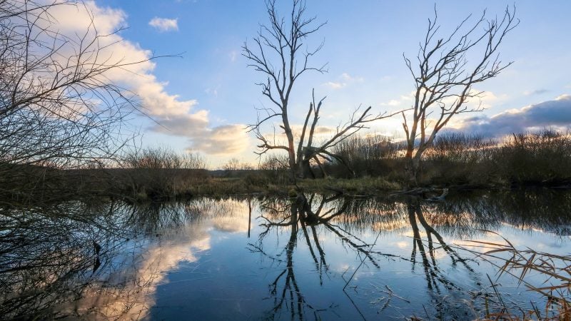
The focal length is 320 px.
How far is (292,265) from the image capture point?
4.68m

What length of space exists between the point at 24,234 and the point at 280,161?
15973 mm

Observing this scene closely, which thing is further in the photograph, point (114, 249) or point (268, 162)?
point (268, 162)

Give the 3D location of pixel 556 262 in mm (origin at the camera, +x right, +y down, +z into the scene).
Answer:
(3614, 1367, 4332)

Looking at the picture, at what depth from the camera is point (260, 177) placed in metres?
19.8

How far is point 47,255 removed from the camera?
4785mm

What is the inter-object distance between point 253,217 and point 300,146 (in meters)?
9.99

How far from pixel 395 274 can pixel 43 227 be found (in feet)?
14.0

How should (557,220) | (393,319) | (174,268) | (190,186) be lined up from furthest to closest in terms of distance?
1. (190,186)
2. (557,220)
3. (174,268)
4. (393,319)

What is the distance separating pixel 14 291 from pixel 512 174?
75.2 ft

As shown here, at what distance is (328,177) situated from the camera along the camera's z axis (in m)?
20.5

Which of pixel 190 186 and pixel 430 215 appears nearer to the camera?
pixel 430 215

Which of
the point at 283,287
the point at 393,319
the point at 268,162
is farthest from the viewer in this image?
the point at 268,162

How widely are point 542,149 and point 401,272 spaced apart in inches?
794

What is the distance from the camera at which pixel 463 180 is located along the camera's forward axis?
18.6m

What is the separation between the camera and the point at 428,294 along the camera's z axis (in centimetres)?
342

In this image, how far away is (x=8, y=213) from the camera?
131 inches

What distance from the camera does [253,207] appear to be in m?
12.4

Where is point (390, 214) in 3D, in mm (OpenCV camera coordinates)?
(2999, 1535, 9250)

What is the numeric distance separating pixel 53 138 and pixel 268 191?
45.9 ft

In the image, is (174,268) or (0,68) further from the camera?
(174,268)

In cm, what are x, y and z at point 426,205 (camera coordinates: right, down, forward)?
(481, 155, 1108)

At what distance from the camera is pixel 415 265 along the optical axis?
14.8 ft
